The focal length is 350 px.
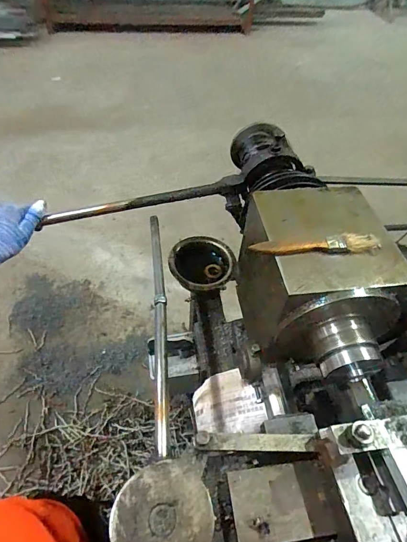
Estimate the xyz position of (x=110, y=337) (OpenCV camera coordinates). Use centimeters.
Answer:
(-37.4, 26.9, 143.3)

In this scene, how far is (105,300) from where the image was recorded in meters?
1.548

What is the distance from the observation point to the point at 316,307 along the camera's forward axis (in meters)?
0.385

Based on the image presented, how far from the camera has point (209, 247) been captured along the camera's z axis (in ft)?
2.533

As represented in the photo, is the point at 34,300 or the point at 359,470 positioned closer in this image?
the point at 359,470

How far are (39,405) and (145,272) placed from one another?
27.95 inches

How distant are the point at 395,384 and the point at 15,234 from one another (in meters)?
0.683

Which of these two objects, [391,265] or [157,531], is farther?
[391,265]

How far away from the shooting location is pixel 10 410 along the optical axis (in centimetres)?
125.8

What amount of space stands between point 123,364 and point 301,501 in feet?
3.573

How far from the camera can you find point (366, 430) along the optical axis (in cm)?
33.1

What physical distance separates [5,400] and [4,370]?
11.7 cm

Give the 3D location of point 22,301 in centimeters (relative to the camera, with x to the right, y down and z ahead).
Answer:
(-78.2, 13.1, 153.1)

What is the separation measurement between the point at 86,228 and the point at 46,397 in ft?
2.797

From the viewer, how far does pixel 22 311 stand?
4.898 feet

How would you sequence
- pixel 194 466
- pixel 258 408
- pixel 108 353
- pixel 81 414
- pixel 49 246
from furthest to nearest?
pixel 49 246 → pixel 108 353 → pixel 81 414 → pixel 258 408 → pixel 194 466

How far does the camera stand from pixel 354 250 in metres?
0.414

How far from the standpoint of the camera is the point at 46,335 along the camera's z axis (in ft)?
4.685

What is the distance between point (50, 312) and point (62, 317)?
0.064m

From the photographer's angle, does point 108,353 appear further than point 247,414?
Yes

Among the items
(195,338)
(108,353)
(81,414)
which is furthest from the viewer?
(108,353)

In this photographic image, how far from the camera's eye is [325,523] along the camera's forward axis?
36.4 centimetres

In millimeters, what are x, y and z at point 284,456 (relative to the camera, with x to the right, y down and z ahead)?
(92, 211, 409)
